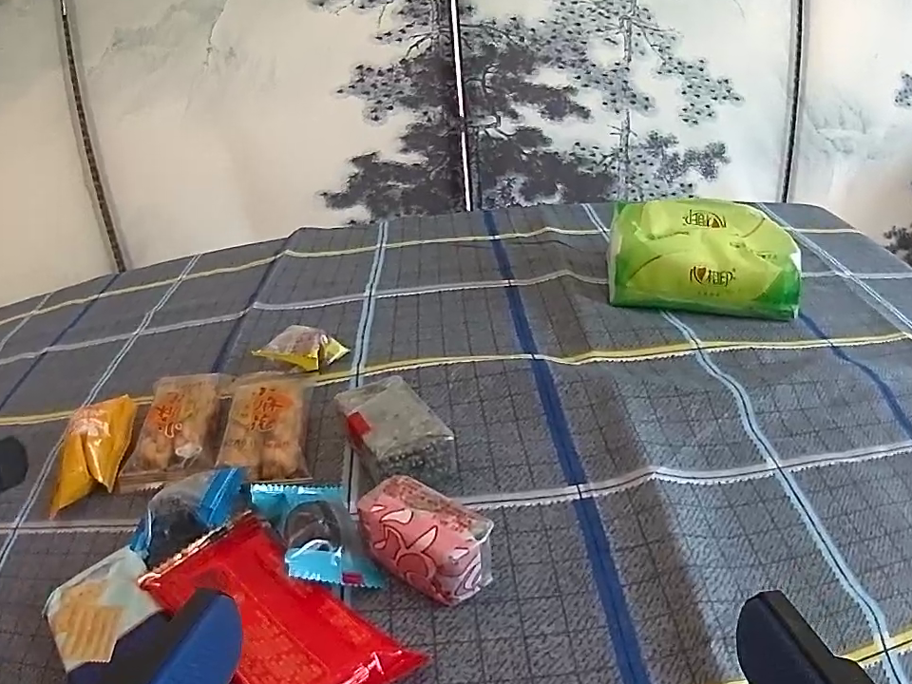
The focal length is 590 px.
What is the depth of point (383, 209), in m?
0.699
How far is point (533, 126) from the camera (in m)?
0.657
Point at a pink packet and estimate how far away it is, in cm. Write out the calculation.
Location: (425, 540)
Endpoints: (358, 503), (490, 575)
Span in pixels = √((490 − 358)² + (575 − 503)²) = 150 px
Physical span ≈ 5.7 cm
Distance from the camera = focal length × physical span / span in pixels = 590 × 5.7 / 150 = 22.4 cm
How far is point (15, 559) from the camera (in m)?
0.234
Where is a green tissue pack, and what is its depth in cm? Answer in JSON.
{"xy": [714, 256], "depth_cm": 36.1}
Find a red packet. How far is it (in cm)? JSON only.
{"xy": [313, 664], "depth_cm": 18.0}
